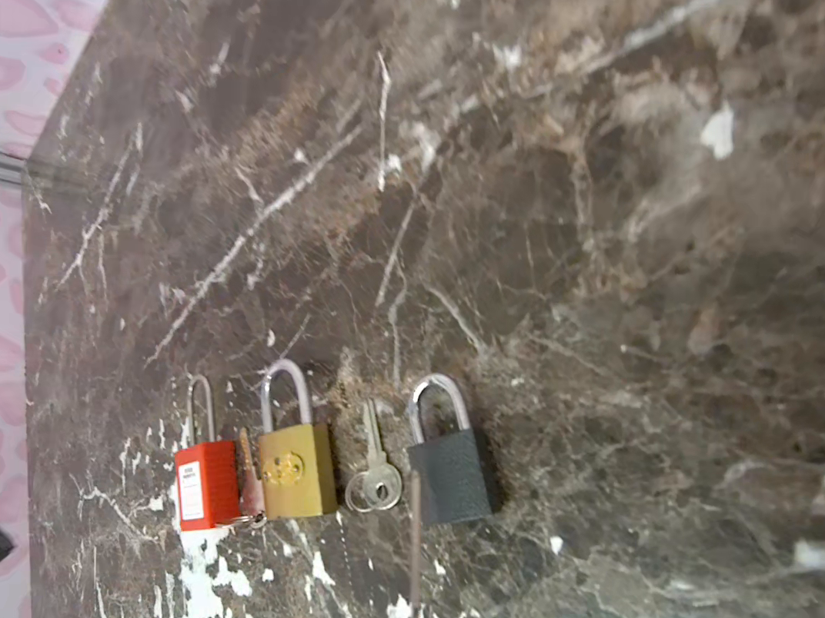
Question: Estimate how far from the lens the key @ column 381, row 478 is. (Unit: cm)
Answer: 21.8 centimetres

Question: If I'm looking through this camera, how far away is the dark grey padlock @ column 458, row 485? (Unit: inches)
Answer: 7.0 inches

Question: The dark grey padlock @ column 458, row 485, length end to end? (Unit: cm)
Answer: 5.4 centimetres

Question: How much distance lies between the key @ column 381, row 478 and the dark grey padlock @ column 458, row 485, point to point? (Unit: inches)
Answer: 1.9 inches

